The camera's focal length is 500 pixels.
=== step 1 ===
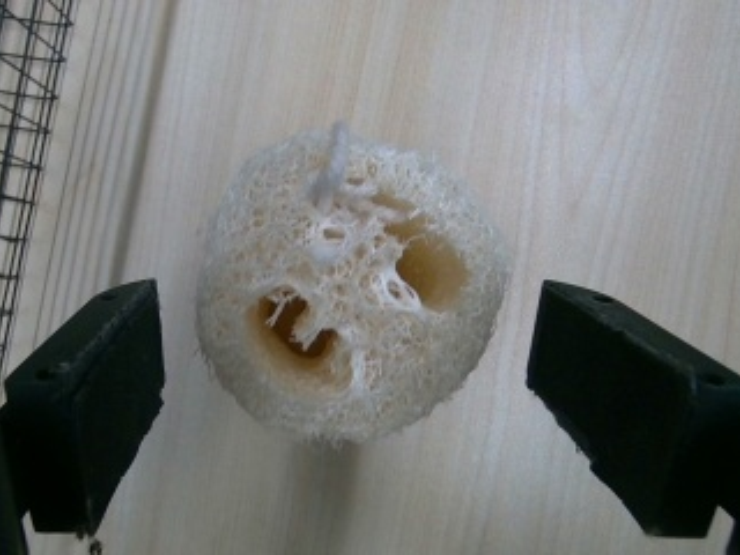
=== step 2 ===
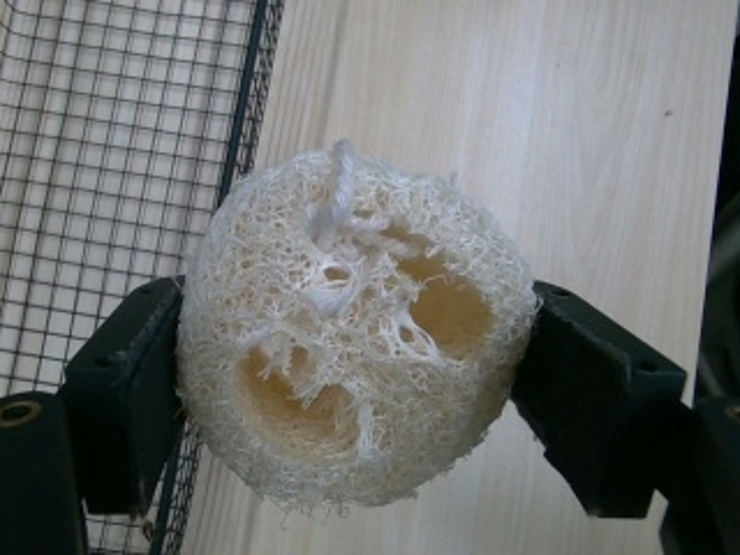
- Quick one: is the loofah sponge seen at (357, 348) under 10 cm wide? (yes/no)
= yes
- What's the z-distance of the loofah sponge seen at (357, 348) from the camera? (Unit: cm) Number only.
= 7.8
